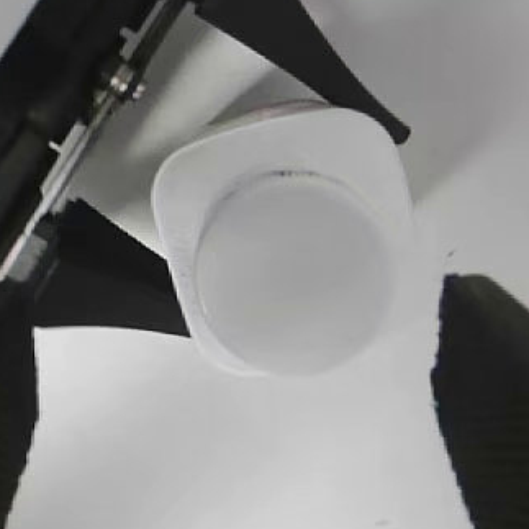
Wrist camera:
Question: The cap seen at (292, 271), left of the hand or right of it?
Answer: right

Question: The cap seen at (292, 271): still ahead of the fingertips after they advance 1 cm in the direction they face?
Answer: yes

